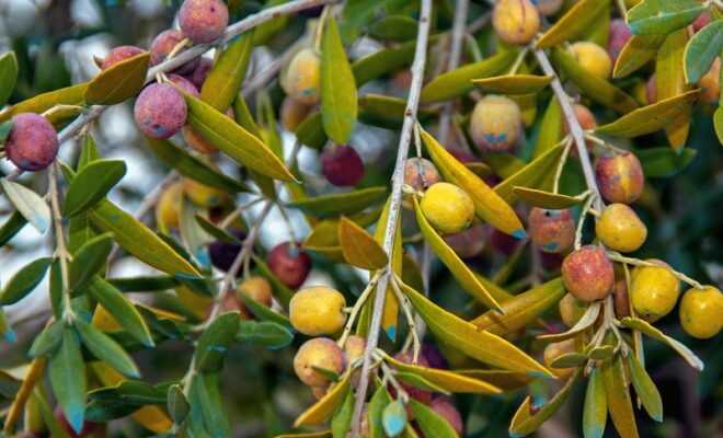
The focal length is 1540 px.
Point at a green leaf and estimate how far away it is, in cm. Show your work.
Pixel: (472, 338)
Opposite edges: (402, 288), (551, 376)
Size in the image = √((551 − 402)² + (376 − 288)²) = 173 px
Actual size ≈ 5.2 cm
Depth = focal length × actual size ÷ size in the image = 1540 × 5.2 ÷ 173 = 46.3 cm
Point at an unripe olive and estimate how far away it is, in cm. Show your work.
Pixel: (654, 290)
Opposite edges: (651, 321), (656, 260)
Size in the image = √((656 − 651)² + (321 − 260)²) = 61 px
Actual size ≈ 1.9 cm
Depth = focal length × actual size ÷ size in the image = 1540 × 1.9 ÷ 61 = 48.0 cm
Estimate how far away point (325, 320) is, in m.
0.464
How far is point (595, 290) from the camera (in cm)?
46.6
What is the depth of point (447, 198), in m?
0.461
